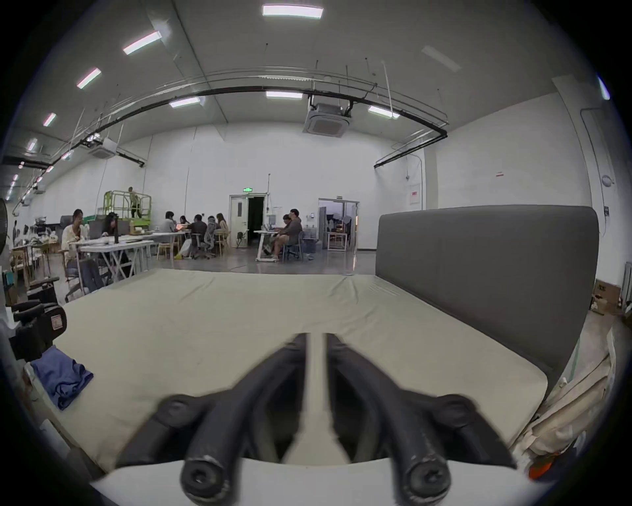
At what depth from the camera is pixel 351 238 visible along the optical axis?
7.786m

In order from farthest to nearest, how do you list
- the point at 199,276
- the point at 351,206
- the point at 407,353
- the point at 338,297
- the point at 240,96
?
1. the point at 351,206
2. the point at 240,96
3. the point at 199,276
4. the point at 338,297
5. the point at 407,353

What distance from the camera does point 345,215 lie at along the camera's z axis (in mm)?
7650

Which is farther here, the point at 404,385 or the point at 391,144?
the point at 391,144

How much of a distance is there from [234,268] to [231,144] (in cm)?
553.1

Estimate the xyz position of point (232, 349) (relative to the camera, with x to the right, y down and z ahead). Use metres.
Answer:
(-0.255, 0.294, 0.486)

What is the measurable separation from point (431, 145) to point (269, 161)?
699.9 centimetres

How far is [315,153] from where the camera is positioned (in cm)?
687.7

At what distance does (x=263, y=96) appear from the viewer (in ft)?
15.190

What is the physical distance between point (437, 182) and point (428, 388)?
8674 millimetres

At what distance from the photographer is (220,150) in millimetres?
6133

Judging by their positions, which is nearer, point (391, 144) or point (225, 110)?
point (225, 110)

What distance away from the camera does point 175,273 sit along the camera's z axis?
120.8 centimetres

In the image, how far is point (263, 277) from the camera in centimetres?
131.7

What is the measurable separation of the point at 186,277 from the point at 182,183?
7246 millimetres

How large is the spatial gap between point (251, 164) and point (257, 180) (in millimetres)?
709

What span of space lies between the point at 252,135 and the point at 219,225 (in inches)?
160.37

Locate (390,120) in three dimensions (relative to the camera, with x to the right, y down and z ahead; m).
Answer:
(2.853, -5.106, 5.647)

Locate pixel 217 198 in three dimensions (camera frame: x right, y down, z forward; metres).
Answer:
(-3.792, -2.113, 6.415)

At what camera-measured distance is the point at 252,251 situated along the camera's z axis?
6.034 m

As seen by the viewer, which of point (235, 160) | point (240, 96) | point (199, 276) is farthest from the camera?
point (235, 160)

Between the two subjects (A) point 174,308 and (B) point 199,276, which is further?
(B) point 199,276

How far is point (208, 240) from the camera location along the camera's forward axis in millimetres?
4331
